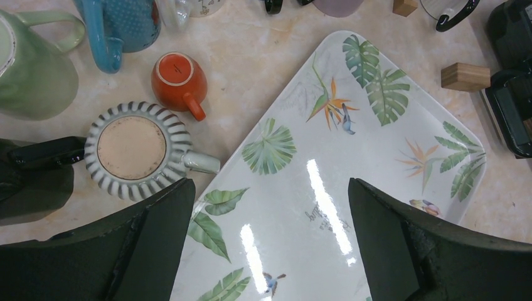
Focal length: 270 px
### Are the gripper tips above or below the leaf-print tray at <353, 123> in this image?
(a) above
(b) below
(b)

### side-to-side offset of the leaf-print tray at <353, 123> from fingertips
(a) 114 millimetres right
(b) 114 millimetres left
(a)

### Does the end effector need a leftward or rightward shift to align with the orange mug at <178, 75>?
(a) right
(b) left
(b)

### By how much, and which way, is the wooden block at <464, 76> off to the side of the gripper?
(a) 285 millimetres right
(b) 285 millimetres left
(a)

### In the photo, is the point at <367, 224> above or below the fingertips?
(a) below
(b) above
(a)

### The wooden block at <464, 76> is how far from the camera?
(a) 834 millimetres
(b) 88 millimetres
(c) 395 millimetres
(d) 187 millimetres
(c)

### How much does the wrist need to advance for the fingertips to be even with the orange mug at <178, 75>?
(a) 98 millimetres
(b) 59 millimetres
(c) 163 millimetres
(c)

